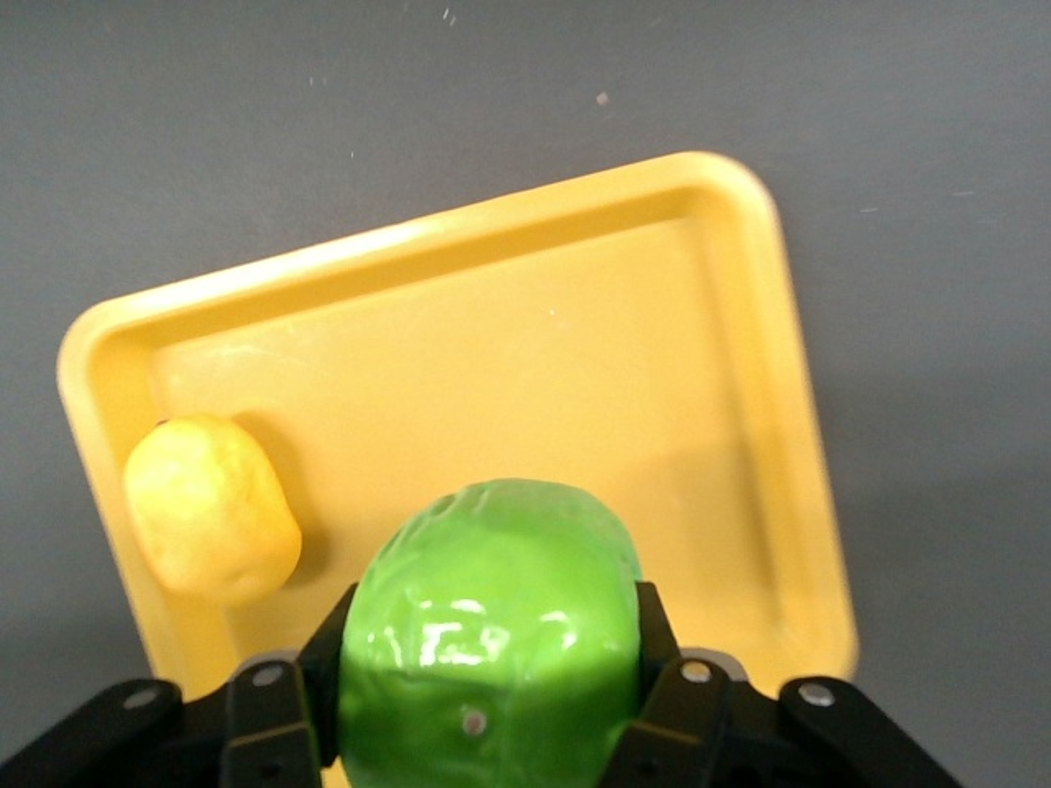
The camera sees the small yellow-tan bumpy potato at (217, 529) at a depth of 27 cm.
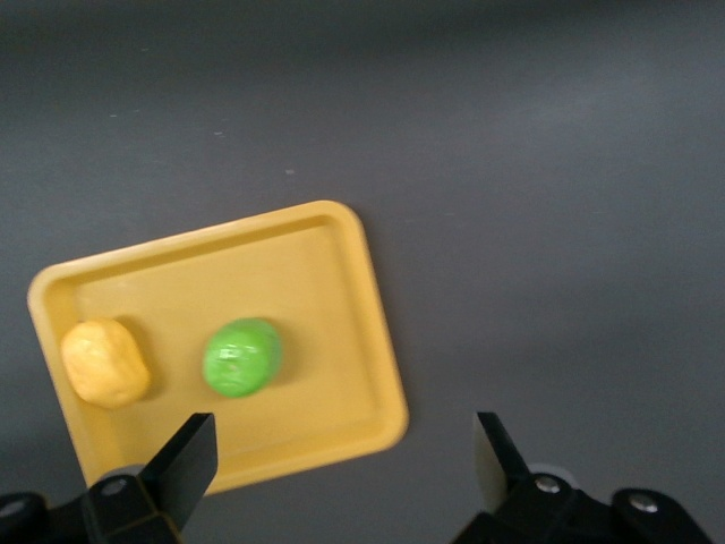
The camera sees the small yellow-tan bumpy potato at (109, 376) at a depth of 41 cm.
